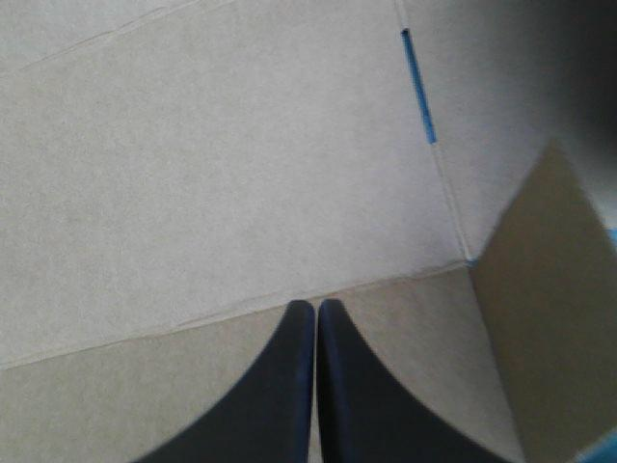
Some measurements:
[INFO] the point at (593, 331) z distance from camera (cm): 14
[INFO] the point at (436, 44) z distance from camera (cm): 24
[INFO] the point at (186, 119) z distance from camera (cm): 27
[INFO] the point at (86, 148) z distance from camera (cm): 28
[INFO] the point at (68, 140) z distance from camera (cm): 29
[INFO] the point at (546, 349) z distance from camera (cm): 16
